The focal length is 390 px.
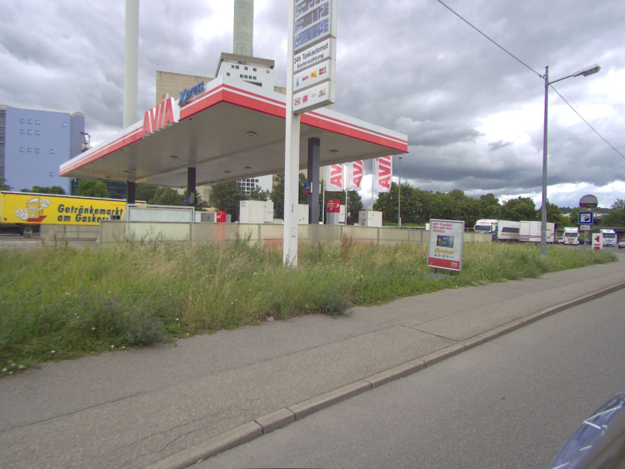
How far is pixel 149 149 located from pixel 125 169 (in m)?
7.68

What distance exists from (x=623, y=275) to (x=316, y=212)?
11357 mm

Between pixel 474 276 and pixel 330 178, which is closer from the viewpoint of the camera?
pixel 474 276

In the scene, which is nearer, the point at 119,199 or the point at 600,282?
the point at 600,282

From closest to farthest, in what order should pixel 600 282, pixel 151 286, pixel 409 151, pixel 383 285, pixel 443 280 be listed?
pixel 151 286 → pixel 383 285 → pixel 443 280 → pixel 600 282 → pixel 409 151

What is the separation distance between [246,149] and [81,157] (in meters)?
12.4

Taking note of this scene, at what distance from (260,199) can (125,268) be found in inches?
287

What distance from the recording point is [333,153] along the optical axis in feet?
64.4

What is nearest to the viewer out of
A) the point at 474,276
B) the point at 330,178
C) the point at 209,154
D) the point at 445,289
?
the point at 445,289

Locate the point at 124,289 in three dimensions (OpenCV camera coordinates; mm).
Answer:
(-2701, 756, 5405)

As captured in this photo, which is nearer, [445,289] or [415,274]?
[445,289]

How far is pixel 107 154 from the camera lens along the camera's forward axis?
810 inches

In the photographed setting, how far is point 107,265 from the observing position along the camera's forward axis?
6.94m

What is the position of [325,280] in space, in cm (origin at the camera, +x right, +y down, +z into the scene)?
(24, 81, 724)

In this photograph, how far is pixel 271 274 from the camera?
250 inches

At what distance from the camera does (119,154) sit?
20.5 m

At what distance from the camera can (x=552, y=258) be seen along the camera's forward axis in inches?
616

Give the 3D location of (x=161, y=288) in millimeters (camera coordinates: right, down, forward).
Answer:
(-2169, 747, 5438)

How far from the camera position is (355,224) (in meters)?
17.7

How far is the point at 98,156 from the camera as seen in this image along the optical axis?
20.6 metres

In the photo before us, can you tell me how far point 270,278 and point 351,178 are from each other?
33.1 metres

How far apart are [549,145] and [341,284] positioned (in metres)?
14.0

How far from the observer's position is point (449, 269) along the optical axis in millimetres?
11297
